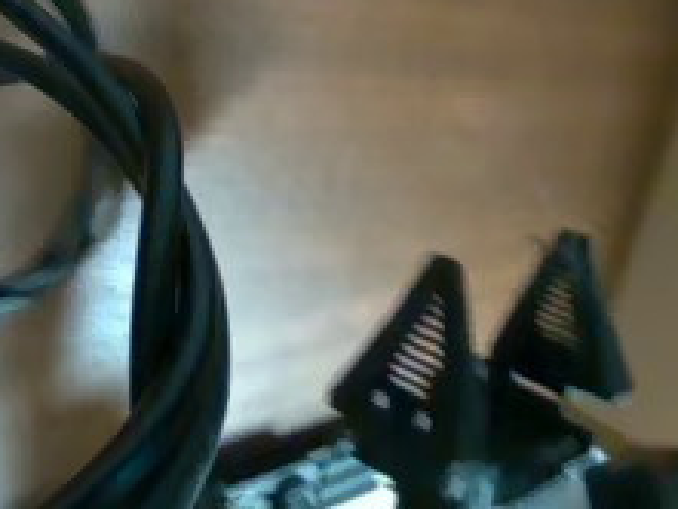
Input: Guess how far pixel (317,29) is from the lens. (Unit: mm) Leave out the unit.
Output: 548
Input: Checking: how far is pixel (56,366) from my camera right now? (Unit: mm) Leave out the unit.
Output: 499
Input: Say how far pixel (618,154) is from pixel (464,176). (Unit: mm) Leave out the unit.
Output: 233
